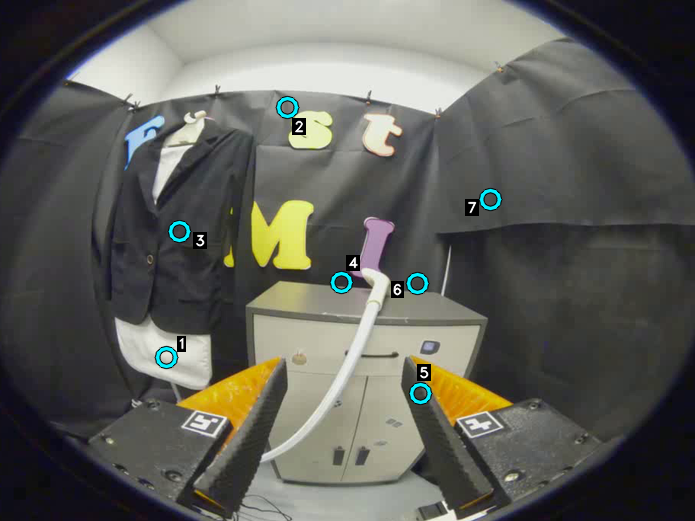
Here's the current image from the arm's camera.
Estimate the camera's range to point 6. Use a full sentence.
Looking through the camera, point 6 is about 101.1 cm away.
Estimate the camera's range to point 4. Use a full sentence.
Point 4 is at a depth of 101.0 cm.
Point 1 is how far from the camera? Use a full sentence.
The distance from the camera to point 1 comes out to 40.7 cm.
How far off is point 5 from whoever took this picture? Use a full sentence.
Point 5 sits 10.1 cm from the camera.
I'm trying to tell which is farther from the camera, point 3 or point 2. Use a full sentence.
Ranking point 3 and point 2 by depth, the farther comes out as point 2.
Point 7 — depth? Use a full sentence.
From the viewpoint of this photo, point 7 is 66.9 cm away.
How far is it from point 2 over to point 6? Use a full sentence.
The Euclidean distance from point 2 to point 6 measures 113.5 cm.
